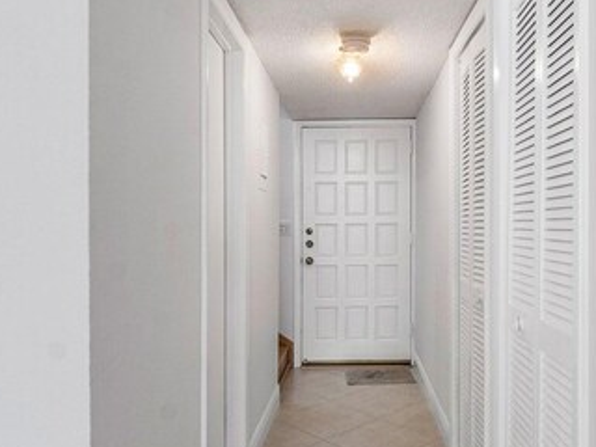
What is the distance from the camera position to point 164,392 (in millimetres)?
1614

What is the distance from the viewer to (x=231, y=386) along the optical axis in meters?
2.73

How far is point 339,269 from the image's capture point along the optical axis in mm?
4965

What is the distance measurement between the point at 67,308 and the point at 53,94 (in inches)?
17.5

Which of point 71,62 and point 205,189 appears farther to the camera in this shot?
point 205,189

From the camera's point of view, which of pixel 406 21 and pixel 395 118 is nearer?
pixel 406 21

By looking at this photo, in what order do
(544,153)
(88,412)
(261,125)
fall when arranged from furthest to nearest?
1. (261,125)
2. (544,153)
3. (88,412)

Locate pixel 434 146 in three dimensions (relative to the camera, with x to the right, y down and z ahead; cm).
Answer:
(96, -54, 364)

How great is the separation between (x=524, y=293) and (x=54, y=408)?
1.37 meters

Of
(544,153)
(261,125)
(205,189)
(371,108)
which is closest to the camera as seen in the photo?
(544,153)

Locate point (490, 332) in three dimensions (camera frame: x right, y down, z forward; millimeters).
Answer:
(763, 429, 2032)

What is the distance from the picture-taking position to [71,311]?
1175 millimetres

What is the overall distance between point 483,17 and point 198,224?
146cm

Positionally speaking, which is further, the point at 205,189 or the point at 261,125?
the point at 261,125

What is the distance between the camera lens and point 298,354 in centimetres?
496

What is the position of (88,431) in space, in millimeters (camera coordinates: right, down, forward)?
(-428, 432, 1168)

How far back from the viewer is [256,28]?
2.75m

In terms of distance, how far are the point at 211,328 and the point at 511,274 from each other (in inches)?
53.5

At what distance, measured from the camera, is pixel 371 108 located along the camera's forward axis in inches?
176

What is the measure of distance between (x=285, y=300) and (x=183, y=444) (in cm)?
325

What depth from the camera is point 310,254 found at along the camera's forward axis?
496 cm

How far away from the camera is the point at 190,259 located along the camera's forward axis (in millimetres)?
1891

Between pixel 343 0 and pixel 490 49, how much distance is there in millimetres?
694
